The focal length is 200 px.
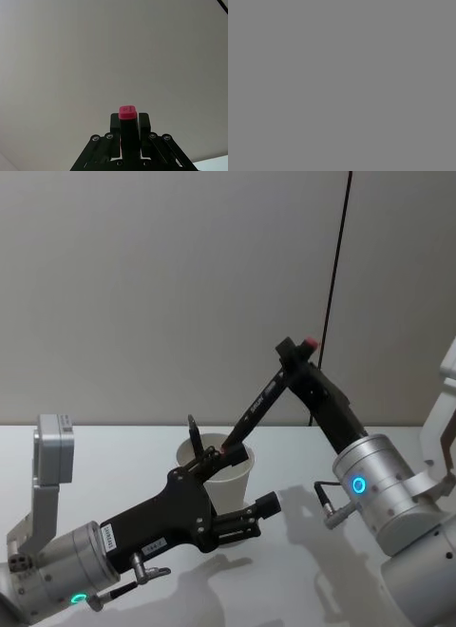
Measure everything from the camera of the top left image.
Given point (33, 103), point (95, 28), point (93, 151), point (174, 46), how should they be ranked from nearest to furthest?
point (93, 151) < point (174, 46) < point (95, 28) < point (33, 103)

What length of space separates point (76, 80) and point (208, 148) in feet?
1.010

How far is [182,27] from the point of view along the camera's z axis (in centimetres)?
29.0

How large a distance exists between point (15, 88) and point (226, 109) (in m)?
0.525

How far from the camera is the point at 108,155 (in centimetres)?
14.6

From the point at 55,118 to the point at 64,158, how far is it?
0.180 metres

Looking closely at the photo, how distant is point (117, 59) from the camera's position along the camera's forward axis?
0.369m

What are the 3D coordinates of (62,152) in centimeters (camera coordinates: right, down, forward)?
(-16.7, 21.4, 64.4)

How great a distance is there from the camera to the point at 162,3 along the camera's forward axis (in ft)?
0.930

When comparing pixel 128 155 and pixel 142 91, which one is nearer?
pixel 128 155

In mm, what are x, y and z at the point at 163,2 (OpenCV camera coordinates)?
(73, -122, 282)

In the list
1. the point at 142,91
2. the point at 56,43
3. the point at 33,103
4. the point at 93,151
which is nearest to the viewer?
the point at 93,151

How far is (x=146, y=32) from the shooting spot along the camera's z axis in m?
0.318

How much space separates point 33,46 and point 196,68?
345 mm

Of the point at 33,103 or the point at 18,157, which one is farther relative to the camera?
the point at 18,157

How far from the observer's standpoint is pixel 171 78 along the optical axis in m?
0.343

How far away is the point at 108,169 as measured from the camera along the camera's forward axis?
11.9 centimetres

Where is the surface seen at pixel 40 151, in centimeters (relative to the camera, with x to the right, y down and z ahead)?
(-25.9, 23.2, 70.6)

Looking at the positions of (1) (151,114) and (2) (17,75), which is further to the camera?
(2) (17,75)

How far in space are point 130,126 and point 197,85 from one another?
0.736ft

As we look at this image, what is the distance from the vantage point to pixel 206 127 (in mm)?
367

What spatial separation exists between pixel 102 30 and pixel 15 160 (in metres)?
0.763

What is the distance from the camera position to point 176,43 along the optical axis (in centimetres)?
30.7
